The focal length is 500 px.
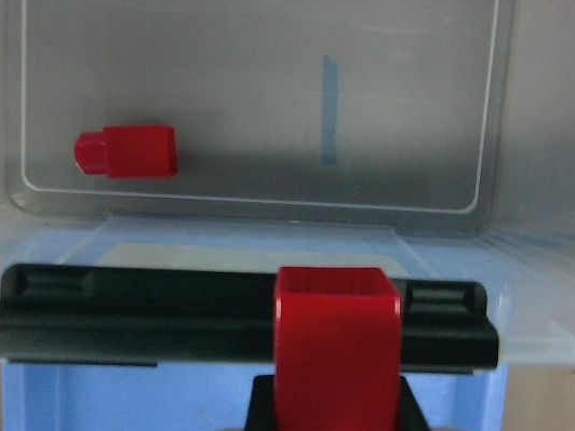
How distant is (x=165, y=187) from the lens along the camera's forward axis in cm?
33.3

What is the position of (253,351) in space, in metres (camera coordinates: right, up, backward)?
(-0.012, -0.048, -0.175)

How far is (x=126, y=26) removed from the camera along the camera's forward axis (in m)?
0.32

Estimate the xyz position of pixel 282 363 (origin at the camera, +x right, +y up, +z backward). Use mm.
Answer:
(-1, -38, -129)

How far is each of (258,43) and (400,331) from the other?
0.815 feet

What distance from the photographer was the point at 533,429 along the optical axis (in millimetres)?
370

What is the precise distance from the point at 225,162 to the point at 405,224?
0.430 feet

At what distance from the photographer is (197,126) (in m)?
0.33

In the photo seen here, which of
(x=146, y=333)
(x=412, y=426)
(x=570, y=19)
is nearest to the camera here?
(x=412, y=426)

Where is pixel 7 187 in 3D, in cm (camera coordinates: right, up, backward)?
(-18.2, 1.8, -32.7)

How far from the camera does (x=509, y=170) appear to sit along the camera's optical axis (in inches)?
13.47

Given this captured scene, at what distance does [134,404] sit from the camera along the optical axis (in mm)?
351

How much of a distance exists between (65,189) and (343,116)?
0.621 feet

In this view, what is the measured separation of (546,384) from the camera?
0.37 metres

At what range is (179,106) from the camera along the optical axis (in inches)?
12.93

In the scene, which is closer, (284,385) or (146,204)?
(284,385)

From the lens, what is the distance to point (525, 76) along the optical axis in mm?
334

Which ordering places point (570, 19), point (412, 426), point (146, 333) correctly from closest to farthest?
point (412, 426) < point (146, 333) < point (570, 19)

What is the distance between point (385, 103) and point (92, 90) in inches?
7.53

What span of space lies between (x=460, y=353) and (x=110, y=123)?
0.838ft

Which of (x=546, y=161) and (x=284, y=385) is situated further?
(x=546, y=161)

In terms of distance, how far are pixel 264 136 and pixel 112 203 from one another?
0.358 feet

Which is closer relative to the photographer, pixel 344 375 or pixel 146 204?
pixel 344 375
